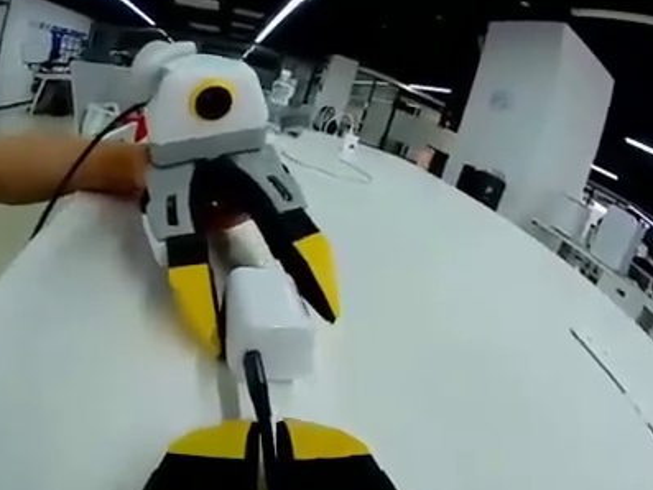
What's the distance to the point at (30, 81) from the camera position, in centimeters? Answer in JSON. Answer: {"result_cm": 370.0}
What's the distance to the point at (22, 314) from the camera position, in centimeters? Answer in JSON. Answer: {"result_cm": 12.2}
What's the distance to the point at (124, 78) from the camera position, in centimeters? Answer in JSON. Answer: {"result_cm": 125.9}
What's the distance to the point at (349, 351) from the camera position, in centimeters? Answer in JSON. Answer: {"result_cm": 19.9}
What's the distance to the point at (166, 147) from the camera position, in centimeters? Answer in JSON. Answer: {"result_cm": 19.8}
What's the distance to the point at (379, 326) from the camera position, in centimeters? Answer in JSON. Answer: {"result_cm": 23.6}
